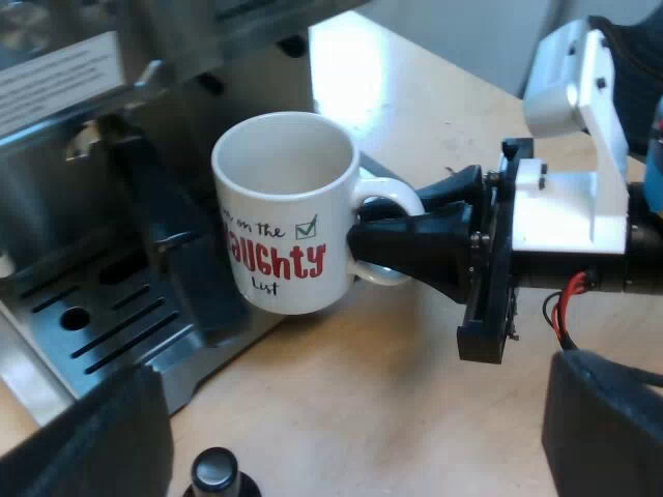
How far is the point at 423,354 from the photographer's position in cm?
47.0

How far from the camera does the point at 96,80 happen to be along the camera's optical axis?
10.05 inches

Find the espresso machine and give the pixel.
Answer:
(62,136)

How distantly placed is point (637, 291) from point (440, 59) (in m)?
0.514

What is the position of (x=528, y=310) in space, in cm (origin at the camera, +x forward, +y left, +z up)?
(50.6, -15.2, -3.7)

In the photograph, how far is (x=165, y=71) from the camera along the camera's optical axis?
0.278 meters

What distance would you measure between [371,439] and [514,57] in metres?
1.231

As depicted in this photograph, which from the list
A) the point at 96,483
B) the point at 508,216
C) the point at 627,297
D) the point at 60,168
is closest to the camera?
the point at 96,483

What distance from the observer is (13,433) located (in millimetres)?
406

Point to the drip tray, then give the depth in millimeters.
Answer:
[113,312], 406 millimeters

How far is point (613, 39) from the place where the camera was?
113.1 centimetres

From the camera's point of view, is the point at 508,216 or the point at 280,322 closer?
the point at 508,216

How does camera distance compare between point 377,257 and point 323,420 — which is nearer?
point 377,257

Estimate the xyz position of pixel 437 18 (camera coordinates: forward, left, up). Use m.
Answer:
(1.515, -0.234, 0.590)

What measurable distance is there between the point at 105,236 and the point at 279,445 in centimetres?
19.1

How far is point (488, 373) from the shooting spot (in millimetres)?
464

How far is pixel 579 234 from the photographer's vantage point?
0.303 metres

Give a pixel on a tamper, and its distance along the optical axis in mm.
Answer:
(215, 471), 329 mm

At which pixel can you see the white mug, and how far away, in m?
(279, 224), 0.324 m

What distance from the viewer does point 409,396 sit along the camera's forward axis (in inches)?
17.55

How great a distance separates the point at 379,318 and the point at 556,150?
299 mm
